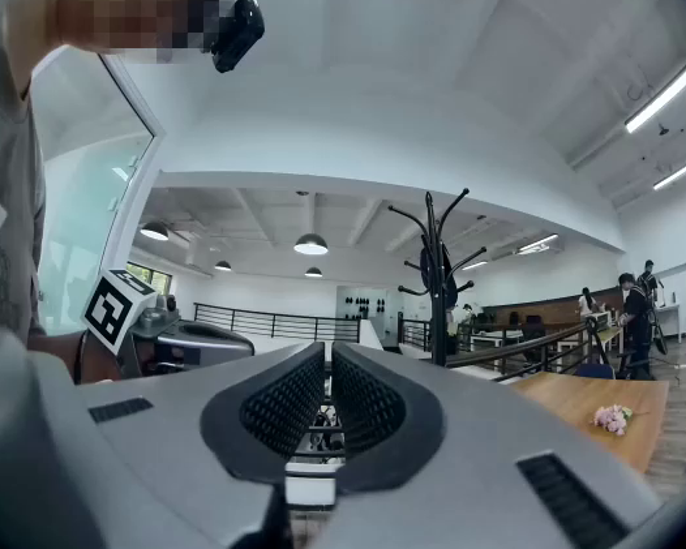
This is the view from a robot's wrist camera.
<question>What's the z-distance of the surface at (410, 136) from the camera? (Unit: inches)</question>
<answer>54.6 in</answer>
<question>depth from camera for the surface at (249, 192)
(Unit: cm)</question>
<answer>352.9 cm</answer>
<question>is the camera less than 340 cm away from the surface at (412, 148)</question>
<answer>yes</answer>
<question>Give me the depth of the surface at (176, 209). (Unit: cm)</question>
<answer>343.6 cm</answer>
